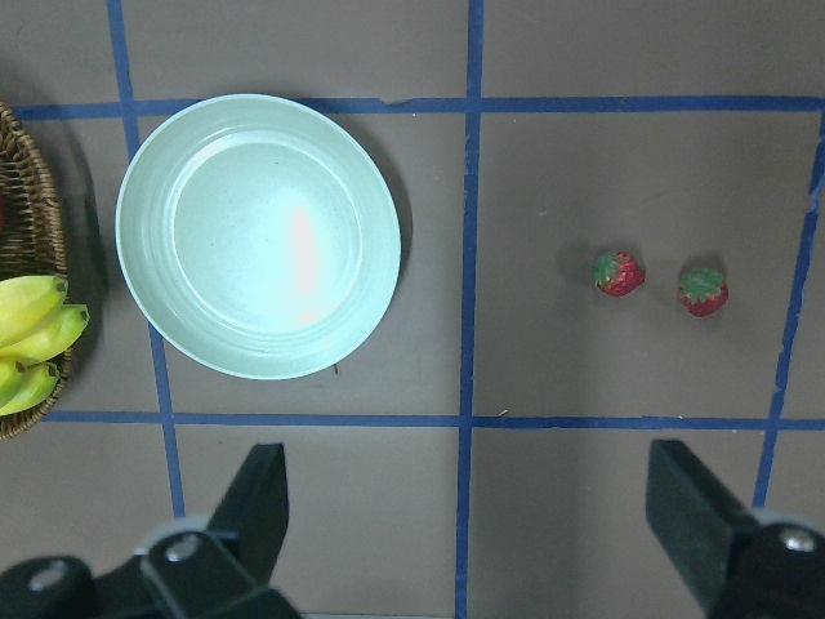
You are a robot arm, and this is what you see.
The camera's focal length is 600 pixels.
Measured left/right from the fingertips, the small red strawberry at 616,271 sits 0.114 metres to the right.
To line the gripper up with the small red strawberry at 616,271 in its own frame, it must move 0.010 metres up.
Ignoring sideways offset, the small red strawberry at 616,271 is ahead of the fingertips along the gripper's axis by 0.261 metres.
